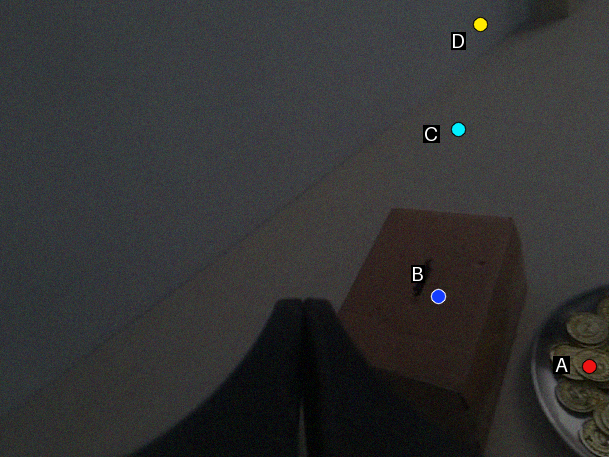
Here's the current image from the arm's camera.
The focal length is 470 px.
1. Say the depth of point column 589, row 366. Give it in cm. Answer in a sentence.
Point column 589, row 366 sits 42.9 cm from the camera.
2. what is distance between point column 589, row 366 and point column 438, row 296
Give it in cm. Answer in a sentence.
Taking depth into account, point column 589, row 366 and point column 438, row 296 are 14.9 cm apart.
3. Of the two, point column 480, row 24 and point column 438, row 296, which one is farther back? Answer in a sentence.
In terms of distance to the camera, between point column 480, row 24 and point column 438, row 296 the larger belongs to point column 480, row 24.
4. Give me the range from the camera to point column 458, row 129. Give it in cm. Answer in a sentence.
Point column 458, row 129 lies at roughly 78.4 cm from the camera.
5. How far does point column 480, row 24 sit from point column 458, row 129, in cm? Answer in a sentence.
The 3D distance between point column 458, row 129 and point column 480, row 24 comes to 25.6 cm.
